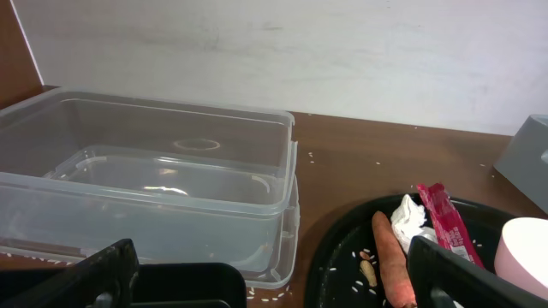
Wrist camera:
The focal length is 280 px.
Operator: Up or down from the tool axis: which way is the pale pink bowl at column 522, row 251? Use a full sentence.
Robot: In the gripper's own frame, the vertical direction toward the pale pink bowl at column 522, row 251 is down.
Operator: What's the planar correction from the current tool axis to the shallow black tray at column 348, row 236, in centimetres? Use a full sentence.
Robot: The sideways and vertical offset from the gripper's axis to the shallow black tray at column 348, row 236 is 8.6 cm to the right and 15.5 cm down.
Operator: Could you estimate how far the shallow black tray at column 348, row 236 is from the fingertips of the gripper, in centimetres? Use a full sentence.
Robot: The gap from the gripper tips to the shallow black tray at column 348, row 236 is around 25.1 cm.
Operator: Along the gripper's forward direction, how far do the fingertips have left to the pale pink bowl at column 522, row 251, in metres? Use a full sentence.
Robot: The along-axis distance from the fingertips to the pale pink bowl at column 522, row 251 works out to 0.132 m.
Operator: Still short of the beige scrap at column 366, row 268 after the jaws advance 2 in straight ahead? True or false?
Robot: True.
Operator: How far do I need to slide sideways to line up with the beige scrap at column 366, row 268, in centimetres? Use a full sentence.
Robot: Laterally, the beige scrap at column 366, row 268 lies away from the gripper tips by 9.4 cm to the right.
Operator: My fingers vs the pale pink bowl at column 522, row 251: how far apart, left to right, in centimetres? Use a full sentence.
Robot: Centering the tool tip on the pale pink bowl at column 522, row 251 calls for a sideways translation of 24.5 cm to the right.
